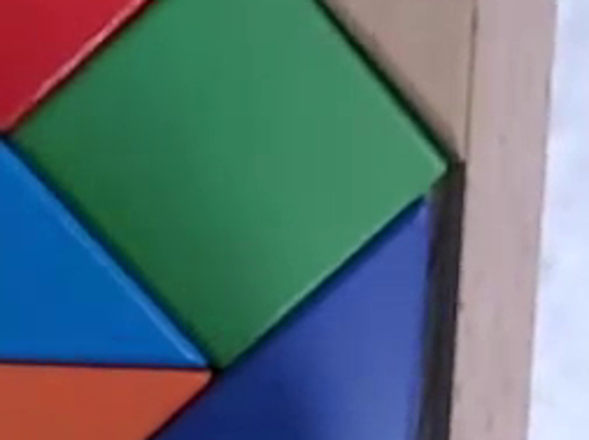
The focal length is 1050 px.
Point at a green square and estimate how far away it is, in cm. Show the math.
Position in the image: (229, 143)
Edges: (129, 29), (340, 265)
Size in the image = √((340 - 129)² + (265 - 29)²) = 317 px
True size ≈ 3.4 cm
Depth = focal length × true size / size in the image = 1050 × 3.4 / 317 = 11.3 cm
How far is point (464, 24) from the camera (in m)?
0.117
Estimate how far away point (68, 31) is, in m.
0.110
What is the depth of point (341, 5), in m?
0.116
